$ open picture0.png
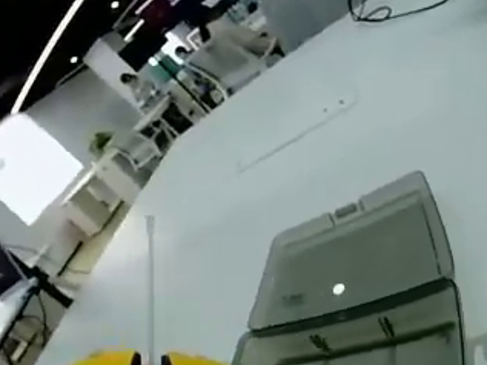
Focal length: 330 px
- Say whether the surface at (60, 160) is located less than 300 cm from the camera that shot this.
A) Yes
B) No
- B
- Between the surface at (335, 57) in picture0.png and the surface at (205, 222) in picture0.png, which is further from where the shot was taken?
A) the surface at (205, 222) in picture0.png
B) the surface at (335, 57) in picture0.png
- B
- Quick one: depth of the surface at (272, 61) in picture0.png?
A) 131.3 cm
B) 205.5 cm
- B
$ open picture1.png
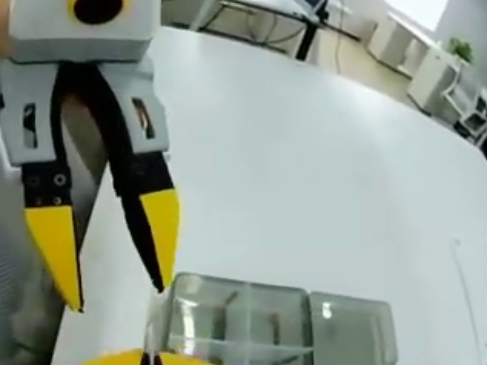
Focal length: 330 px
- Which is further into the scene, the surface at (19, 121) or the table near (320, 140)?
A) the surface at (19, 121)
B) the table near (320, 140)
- B
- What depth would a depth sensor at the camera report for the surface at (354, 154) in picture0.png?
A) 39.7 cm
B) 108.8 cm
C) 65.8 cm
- A
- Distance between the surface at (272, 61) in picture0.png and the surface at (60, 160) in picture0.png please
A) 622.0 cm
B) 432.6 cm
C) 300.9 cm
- B
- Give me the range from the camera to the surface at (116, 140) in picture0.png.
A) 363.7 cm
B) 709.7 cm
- A
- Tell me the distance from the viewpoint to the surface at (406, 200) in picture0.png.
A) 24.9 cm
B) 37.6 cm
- A
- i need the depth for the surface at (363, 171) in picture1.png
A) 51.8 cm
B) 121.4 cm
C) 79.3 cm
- A
